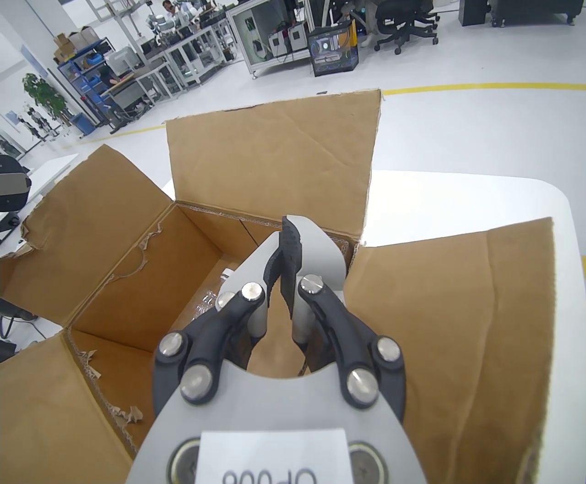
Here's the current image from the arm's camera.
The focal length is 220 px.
For this image, is the camera closer to the surface at (277, 155) or not, when compared with the surface at (114, 47)? yes
Ranking the surface at (94, 59) and the surface at (325, 303) by distance from the camera, which comes out farther? the surface at (94, 59)
Which lies at a shorter distance from the camera: the surface at (357, 229) or the surface at (274, 247)? the surface at (274, 247)
Find the distance between the surface at (114, 47) and the surface at (325, 303). roughly 7027 mm
Estimate the camera's range to the surface at (148, 105). roughly 4593 mm
